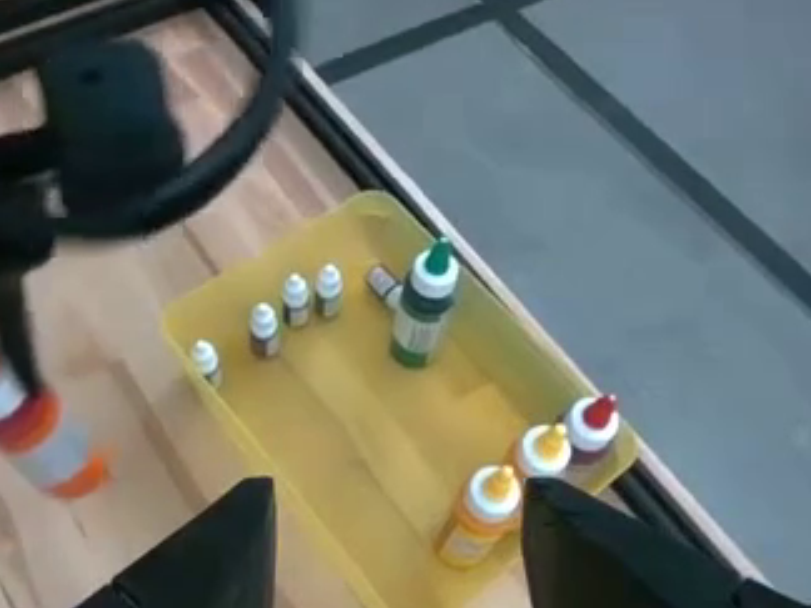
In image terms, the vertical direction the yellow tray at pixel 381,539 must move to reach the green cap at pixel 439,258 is up.
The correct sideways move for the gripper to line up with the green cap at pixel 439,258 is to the right.
